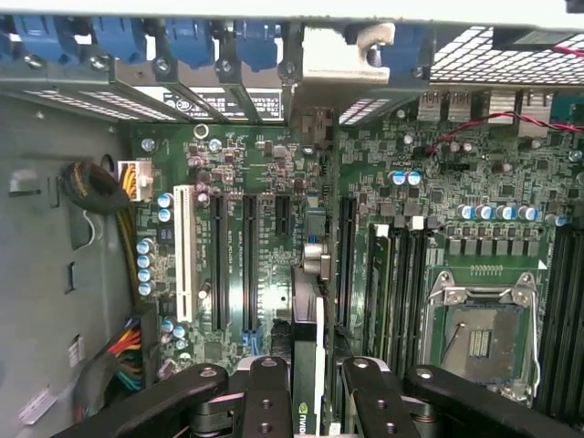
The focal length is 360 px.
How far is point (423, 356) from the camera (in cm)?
24.5
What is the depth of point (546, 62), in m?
0.148
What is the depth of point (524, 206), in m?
0.231
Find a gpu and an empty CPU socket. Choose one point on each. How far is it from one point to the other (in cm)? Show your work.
Gpu: pixel (308, 310), depth ≈ 13.5 cm
Empty CPU socket: pixel (479, 333), depth ≈ 24.3 cm
Gap across the image ≈ 12.9 cm
Depth gap = 24.3 - 13.5 = 10.8 cm
Total distance = √(gap across the image² + depth gap²) = √(12.9² + 10.8²) = 16.8 cm
